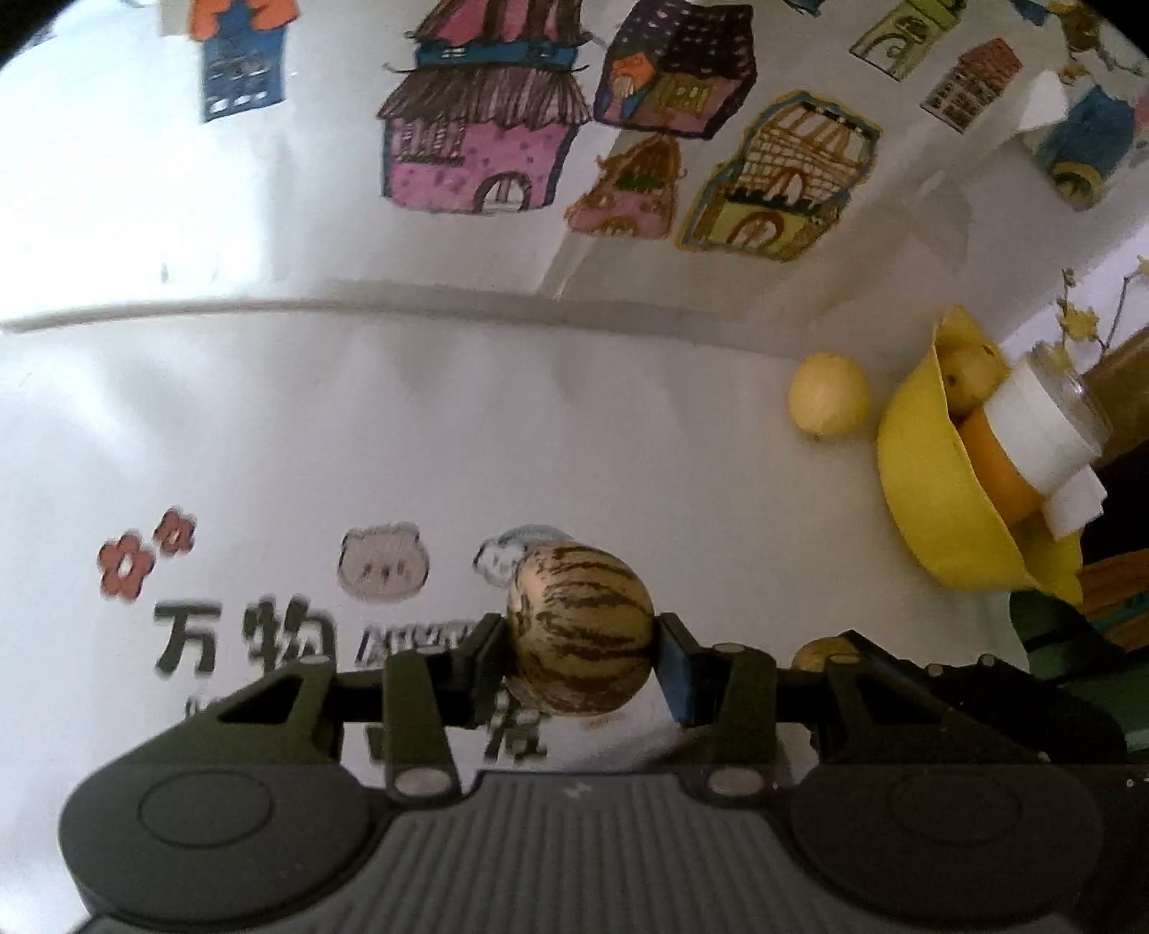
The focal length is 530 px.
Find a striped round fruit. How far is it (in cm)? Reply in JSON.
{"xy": [580, 614], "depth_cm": 13.2}
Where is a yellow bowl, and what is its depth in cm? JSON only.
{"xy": [951, 526], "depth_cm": 26.3}
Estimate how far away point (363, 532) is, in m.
0.217
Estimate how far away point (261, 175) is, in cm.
15.9
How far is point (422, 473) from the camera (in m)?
0.236
